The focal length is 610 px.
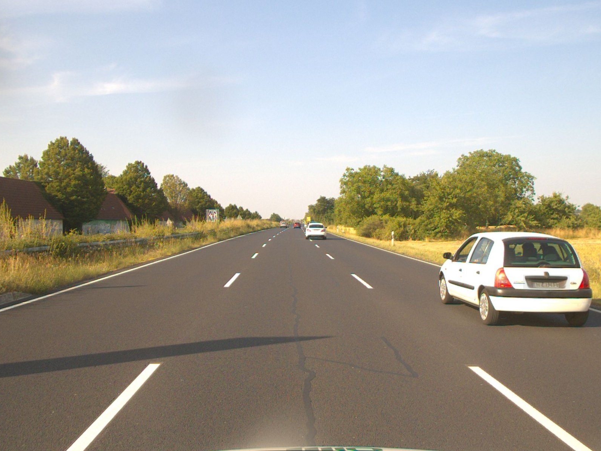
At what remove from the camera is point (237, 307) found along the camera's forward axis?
439 inches

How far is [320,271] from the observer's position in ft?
62.9

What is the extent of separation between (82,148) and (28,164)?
633 centimetres

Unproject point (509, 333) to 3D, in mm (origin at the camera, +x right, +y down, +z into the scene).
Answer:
(2925, 1445, 8504)

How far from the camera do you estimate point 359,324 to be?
31.0 ft

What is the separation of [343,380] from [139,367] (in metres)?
2.16

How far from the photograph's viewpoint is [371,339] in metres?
8.20

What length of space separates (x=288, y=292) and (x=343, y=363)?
6.77 m

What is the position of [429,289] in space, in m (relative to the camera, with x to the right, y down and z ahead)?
(3.06, 1.46, 14.37)

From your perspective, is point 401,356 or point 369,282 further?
point 369,282

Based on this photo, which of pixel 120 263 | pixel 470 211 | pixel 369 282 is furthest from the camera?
pixel 470 211

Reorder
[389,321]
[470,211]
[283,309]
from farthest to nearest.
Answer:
1. [470,211]
2. [283,309]
3. [389,321]

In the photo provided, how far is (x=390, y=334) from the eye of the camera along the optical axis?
27.8ft

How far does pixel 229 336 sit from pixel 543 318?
4.32 m

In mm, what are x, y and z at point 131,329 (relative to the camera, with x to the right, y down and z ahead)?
(-2499, 1470, 8982)

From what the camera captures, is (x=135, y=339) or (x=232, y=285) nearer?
(x=135, y=339)

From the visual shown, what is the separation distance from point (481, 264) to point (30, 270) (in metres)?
9.29

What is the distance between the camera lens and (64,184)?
6903 cm

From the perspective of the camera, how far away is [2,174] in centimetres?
7138

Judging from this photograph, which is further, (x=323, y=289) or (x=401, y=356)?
(x=323, y=289)

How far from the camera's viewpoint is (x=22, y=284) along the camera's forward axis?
490 inches

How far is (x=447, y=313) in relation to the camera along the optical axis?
35.2 ft

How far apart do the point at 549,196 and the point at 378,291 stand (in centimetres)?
6749
